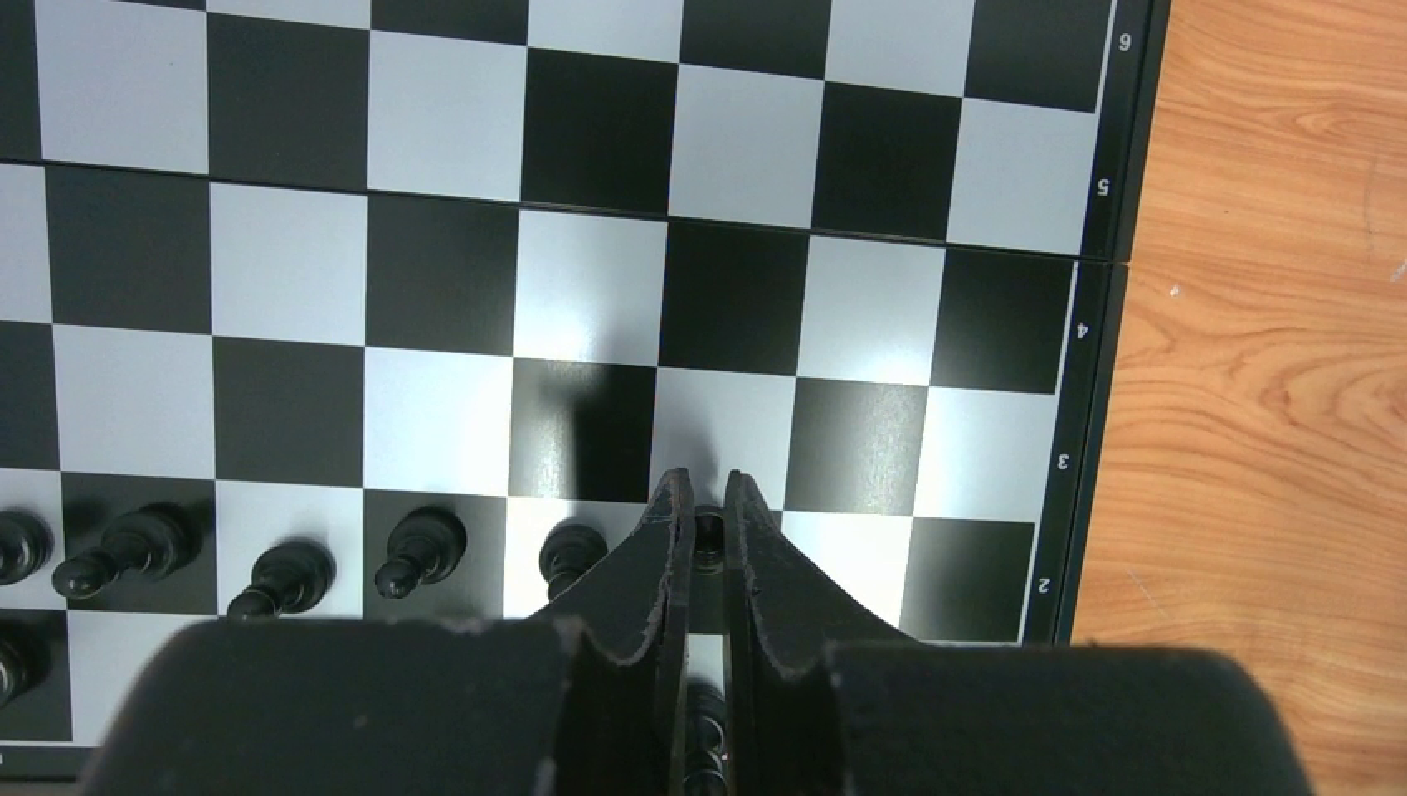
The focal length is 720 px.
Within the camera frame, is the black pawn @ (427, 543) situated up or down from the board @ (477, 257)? down
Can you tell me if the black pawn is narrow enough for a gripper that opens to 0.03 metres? Yes.
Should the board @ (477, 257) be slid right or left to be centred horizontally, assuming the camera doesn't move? right
